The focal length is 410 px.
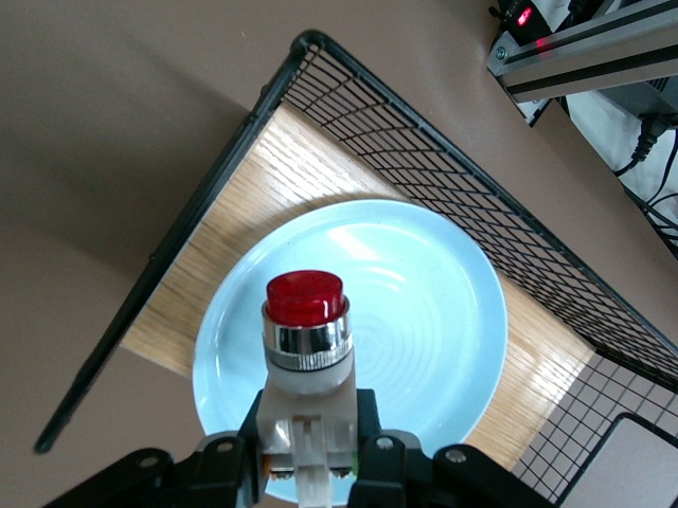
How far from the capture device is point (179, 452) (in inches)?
16.00

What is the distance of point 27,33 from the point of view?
0.975ft

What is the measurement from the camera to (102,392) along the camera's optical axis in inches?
14.64

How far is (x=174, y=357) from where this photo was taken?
0.219 m

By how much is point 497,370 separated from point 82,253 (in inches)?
13.17

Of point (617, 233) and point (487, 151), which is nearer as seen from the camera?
point (487, 151)

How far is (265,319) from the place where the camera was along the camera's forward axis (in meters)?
0.121

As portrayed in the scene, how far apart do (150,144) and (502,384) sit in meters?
0.332

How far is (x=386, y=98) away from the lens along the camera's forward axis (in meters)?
0.129

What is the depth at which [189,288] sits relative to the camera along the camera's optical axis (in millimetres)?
214

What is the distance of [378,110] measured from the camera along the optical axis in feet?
0.505

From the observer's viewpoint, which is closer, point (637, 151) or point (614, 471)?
point (637, 151)

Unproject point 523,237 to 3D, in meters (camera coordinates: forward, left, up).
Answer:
(0.183, -0.081, 0.009)

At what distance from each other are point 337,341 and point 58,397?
1.187ft

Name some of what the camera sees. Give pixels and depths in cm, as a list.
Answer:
- red button [305, 319]: 11.6 cm
- plate [434, 307]: 25.6 cm

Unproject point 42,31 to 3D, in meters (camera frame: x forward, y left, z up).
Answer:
(0.299, 0.220, 0.167)

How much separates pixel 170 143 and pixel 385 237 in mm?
215

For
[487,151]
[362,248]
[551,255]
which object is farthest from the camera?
[487,151]
